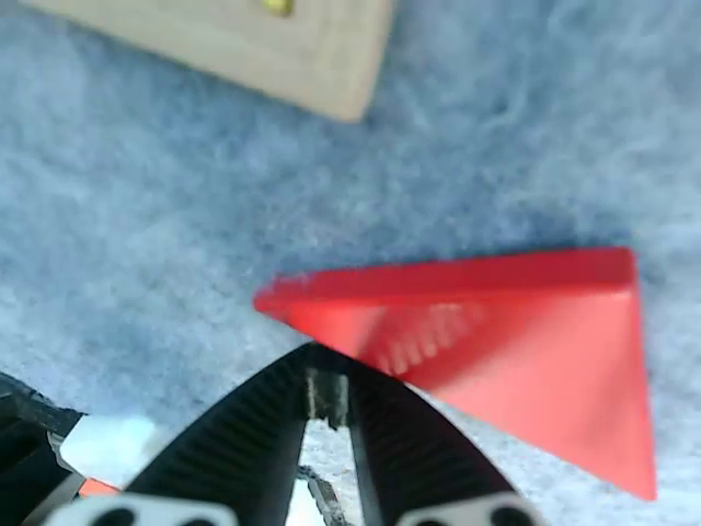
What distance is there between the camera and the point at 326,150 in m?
0.077

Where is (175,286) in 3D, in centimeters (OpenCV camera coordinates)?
(-4.3, 0.5, 11.4)

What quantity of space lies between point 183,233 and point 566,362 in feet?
0.248

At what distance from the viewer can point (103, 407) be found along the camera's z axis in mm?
175

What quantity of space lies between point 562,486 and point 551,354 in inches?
2.54

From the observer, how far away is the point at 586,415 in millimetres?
88

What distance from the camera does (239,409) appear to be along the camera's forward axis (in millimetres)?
96

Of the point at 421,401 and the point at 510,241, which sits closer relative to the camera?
the point at 510,241

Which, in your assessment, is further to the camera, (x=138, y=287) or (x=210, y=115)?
(x=138, y=287)

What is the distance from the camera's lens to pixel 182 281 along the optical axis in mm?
112

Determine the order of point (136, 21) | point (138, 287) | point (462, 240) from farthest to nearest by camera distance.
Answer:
point (138, 287) > point (462, 240) > point (136, 21)

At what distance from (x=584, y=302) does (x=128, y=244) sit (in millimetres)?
91

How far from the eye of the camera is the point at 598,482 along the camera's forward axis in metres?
0.120

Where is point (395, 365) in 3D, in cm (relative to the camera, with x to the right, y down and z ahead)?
(0.7, 2.1, 9.9)

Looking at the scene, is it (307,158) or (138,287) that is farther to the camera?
(138,287)

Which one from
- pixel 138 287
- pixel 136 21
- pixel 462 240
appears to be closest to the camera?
pixel 136 21

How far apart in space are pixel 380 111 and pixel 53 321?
12.5 cm

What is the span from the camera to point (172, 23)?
0.060 m

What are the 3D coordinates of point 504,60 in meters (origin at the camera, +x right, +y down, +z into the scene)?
(0.017, -0.025, 0.061)

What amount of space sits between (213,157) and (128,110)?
16mm

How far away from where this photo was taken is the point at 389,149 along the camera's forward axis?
74 millimetres

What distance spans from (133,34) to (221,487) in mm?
68

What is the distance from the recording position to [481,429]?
118 millimetres
